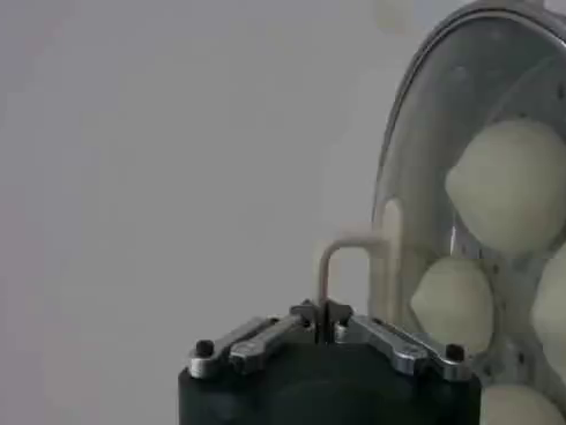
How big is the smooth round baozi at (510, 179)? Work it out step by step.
True size ≈ 6.3 cm
Endpoints: (471, 140), (559, 229)
Size in the image = √((559 − 471)² + (229 − 140)²) = 125 px
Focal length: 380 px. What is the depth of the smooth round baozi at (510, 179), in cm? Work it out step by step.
Depth = focal length × true size ÷ size in the image = 380 × 6.3 ÷ 125 = 19.2 cm
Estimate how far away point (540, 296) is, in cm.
14.9
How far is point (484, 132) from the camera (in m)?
0.21
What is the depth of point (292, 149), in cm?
56.7
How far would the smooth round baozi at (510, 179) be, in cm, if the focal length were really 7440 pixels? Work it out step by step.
Depth = focal length × true size ÷ size in the image = 7440 × 6.3 ÷ 125 = 375.0 cm
